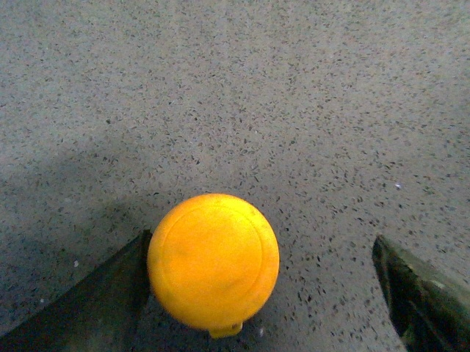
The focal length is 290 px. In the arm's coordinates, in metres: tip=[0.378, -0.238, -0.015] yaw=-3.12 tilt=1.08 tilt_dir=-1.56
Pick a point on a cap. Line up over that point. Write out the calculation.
Cap: pixel (214, 259)
Spot straight below the gripper: (260, 241)
Error right in the picture ≈ -0.015 m
Error up in the picture ≈ -0.012 m
Picture right, in the arm's axes = (cos(yaw), sin(yaw)) = (cos(-3.12), sin(-3.12)) = (-1.000, -0.022)
Picture up, in the arm's axes = (-sin(yaw), cos(yaw)) = (0.022, -1.000)
Move = error right × picture right + error up × picture up = -0.015 × (-1.000, -0.022) + (-0.012) × (0.022, -1.000) = (0.015, 0.012) m
Goal = tip + move = (0.378, -0.238) + (0.015, 0.012) = (0.393, -0.226) m
Length of the move = √(0.015² + 0.012²) = 0.019 m
Lined up to begin with (within 0.02 m)? 0.019 < 0.02, so yes
